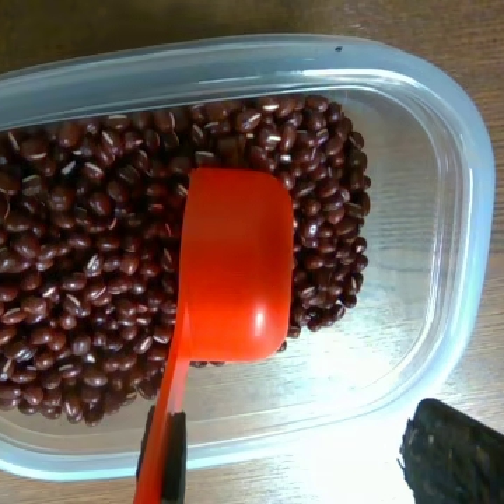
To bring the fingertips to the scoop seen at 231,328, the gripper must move 1 cm to the right, 0 cm up and 3 cm forward.
